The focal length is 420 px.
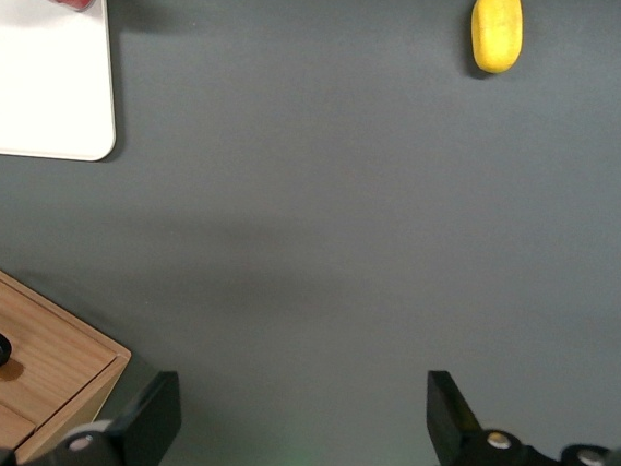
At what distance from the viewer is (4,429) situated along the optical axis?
1.403ft

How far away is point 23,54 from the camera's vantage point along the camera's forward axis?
514mm

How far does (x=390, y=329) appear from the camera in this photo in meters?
0.557

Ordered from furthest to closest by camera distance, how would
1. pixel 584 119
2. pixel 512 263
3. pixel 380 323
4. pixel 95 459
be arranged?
pixel 380 323 → pixel 512 263 → pixel 584 119 → pixel 95 459

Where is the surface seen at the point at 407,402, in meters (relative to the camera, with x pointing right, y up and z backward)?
(0.137, -0.238, -0.584)

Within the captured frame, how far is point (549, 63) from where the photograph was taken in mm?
455

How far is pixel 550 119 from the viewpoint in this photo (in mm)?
470

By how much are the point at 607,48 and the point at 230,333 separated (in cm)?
56.9

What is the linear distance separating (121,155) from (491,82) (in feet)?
1.485

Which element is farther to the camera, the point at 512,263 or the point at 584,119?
the point at 512,263

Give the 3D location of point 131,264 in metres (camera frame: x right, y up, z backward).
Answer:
(-0.240, -0.043, -0.572)

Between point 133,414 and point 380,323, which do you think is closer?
point 133,414

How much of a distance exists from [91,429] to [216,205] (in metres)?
0.445

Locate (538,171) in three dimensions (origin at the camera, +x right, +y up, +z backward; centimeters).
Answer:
(27.0, 7.2, -48.6)

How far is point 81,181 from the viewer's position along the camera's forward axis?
21.61 inches

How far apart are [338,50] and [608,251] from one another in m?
0.407

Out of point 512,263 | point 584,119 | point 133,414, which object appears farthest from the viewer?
point 512,263

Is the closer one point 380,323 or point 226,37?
point 226,37

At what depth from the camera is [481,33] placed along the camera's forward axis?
0.417 metres

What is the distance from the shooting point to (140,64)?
0.503 m

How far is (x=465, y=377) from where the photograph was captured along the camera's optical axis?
1.852 feet

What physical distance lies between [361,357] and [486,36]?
41.4 cm

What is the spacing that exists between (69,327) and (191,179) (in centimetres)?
27.0
